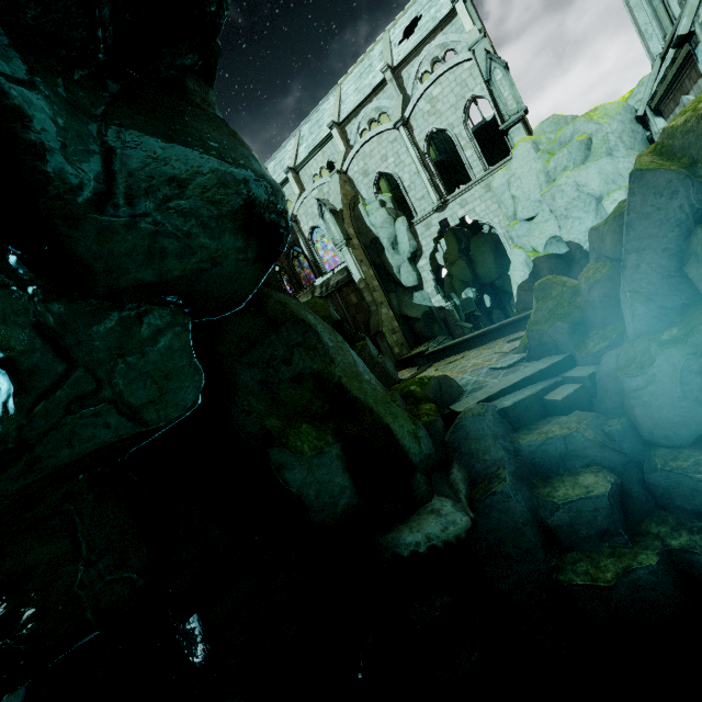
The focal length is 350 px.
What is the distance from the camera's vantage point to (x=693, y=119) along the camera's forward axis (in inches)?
267

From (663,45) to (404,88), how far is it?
61.8ft

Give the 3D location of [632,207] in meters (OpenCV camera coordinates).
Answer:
(5.83, -2.97, 7.28)

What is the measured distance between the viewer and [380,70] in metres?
26.4

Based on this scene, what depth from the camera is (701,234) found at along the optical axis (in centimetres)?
636

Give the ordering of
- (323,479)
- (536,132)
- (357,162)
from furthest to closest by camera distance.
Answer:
(357,162) > (536,132) > (323,479)

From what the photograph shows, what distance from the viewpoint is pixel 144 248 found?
15.3 feet

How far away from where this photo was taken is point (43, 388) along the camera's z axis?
3.81 metres

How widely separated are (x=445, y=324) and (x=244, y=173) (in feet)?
77.2

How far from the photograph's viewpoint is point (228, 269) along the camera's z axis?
593cm

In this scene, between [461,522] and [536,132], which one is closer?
[461,522]

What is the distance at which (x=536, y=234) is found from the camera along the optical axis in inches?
674

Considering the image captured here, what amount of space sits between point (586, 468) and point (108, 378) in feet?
29.9

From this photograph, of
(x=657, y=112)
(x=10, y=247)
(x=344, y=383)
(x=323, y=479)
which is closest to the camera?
(x=10, y=247)

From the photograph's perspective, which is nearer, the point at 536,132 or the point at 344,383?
the point at 344,383

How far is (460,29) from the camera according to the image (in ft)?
79.1

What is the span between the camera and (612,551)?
22.4 ft

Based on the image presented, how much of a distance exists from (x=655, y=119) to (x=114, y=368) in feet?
62.2

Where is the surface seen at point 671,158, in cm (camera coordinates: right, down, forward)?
(645, -387, 705)

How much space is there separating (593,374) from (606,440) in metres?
1.72

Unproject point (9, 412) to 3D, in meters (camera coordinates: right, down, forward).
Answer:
(-3.36, 0.61, 3.45)

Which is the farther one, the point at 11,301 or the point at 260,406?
the point at 260,406

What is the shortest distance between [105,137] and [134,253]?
1.57 m
